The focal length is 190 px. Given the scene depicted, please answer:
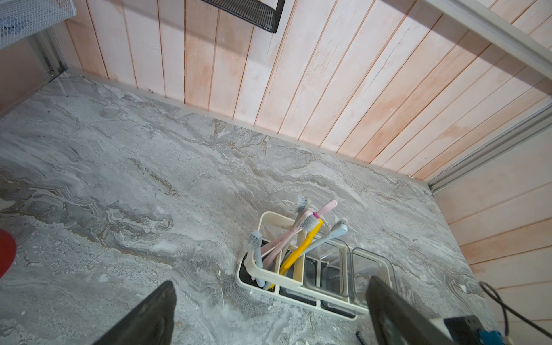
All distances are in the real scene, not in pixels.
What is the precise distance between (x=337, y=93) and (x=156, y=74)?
1.477 ft

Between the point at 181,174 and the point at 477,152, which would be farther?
the point at 477,152

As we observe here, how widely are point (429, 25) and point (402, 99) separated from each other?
0.149 meters

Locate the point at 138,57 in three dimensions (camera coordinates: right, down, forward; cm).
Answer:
(-30.6, -25.8, 44.7)

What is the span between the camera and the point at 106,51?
1.440ft

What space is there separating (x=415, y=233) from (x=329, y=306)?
1.214 feet

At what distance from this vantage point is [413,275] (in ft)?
1.467

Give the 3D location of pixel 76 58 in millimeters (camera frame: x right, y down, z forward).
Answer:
(-457, -260, 453)

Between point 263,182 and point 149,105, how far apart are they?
32.1cm

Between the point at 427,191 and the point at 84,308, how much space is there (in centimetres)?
88.1

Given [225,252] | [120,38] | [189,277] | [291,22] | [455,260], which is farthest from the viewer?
[455,260]

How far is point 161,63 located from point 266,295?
1.698 feet

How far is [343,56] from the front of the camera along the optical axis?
427mm

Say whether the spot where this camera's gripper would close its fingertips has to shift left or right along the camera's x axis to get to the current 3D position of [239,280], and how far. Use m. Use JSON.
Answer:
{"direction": "left", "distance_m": 0.050}

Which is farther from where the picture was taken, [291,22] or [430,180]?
[430,180]

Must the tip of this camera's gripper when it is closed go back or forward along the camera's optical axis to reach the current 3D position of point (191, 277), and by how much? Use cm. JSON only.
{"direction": "forward", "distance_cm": 20.9}

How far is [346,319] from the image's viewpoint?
32.7cm

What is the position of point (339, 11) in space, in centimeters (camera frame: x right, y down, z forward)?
(13.2, -29.8, 37.3)

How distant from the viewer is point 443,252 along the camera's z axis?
1.716 ft

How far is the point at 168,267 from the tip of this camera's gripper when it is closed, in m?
0.274

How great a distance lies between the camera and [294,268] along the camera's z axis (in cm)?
25.5

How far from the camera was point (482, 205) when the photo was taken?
58.3 cm

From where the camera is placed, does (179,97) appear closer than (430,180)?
Yes

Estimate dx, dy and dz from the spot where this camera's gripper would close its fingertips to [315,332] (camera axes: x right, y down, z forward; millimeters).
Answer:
(73, 190, 224)

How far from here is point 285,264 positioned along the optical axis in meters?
0.235

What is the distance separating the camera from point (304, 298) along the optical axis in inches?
12.65

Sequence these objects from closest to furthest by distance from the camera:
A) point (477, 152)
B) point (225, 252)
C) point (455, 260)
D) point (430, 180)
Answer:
point (225, 252) → point (455, 260) → point (477, 152) → point (430, 180)
